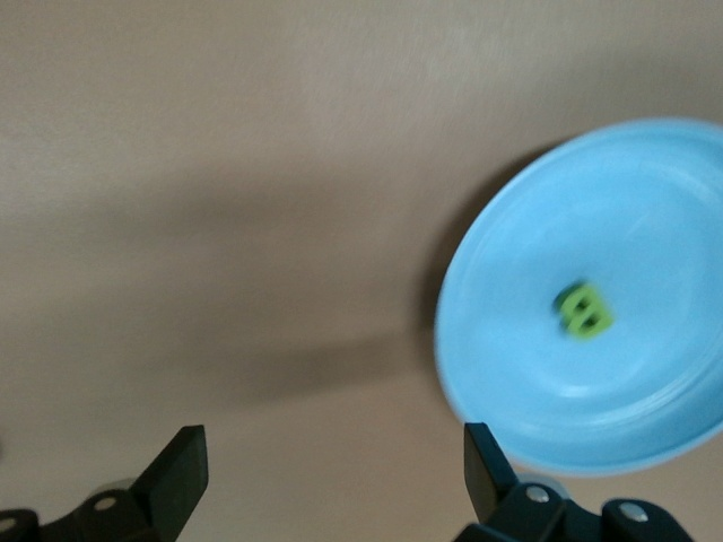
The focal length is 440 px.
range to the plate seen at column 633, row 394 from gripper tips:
201 mm.
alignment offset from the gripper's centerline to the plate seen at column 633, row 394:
Right by 175 mm, then down by 26 mm.
